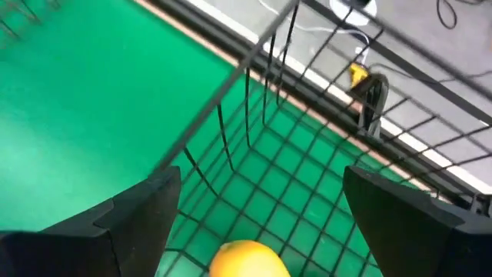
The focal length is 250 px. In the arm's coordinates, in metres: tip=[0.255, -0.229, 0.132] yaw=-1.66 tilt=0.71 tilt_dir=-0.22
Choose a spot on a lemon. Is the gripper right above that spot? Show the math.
Lemon: pixel (247, 260)
Going straight down, the gripper lands at: (240, 205)
Gap right in the image: about 0.003 m
Gap up in the image: about -0.043 m
Image right, in the arm's axes = (cos(yaw), sin(yaw)) = (cos(-1.66), sin(-1.66)) = (-0.089, -0.996)
Image up, in the arm's axes = (-sin(yaw), cos(yaw)) = (0.996, -0.089)
Move = gap right * image right + gap up * image up = 0.003 * (-0.089, -0.996) + (-0.043) * (0.996, -0.089) = (-0.043, 0.001) m
New position = tip + move = (0.255, -0.229) + (-0.043, 0.001) = (0.212, -0.228) m
Distance to move = sqrt((-0.043)^2 + 0.001^2) = 0.043 m
Lined up (within 0.02 m)? 0.043 >= 0.02, so no
